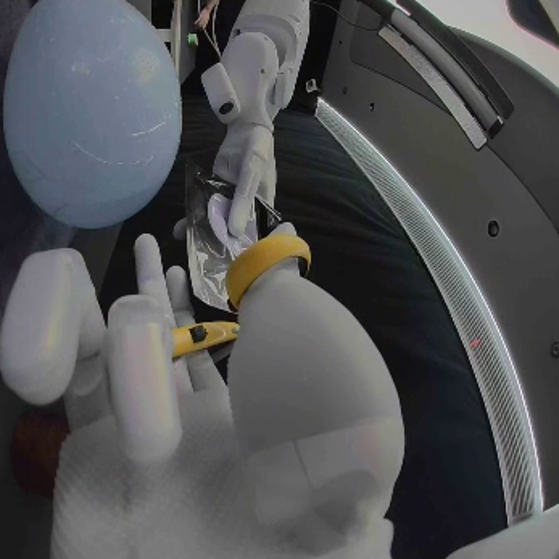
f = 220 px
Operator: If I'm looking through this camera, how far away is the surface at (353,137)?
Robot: 206.4 cm
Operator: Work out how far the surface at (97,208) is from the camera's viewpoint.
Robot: 12.8 cm
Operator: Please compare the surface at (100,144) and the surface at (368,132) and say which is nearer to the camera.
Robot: The surface at (100,144)
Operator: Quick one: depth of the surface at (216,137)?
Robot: 150.4 cm
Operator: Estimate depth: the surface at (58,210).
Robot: 10.5 cm
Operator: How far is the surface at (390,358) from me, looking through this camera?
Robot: 88.0 cm
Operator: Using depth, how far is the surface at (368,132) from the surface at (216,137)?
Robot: 142.4 cm
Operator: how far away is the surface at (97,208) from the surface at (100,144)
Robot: 4.8 cm
